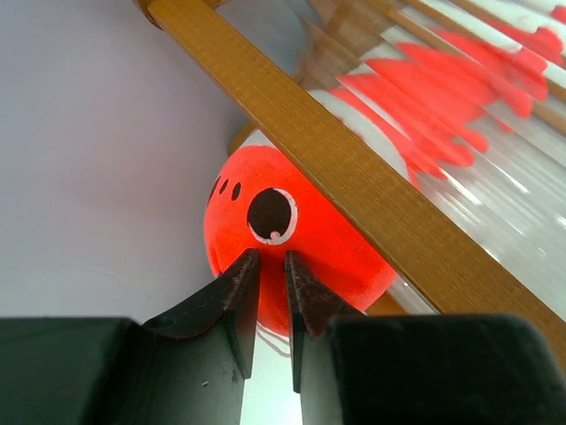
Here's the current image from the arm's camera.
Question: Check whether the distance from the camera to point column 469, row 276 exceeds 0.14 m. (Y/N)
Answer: N

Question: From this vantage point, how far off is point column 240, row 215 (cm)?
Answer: About 15.0 cm.

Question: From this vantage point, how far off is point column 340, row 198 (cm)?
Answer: About 10.3 cm from the camera.

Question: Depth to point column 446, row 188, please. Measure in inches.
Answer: Depth: 8.8 in.

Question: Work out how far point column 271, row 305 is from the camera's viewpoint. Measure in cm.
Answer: Point column 271, row 305 sits about 14.5 cm away.

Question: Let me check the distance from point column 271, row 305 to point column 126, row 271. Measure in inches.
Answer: My estimate is 4.8 in.

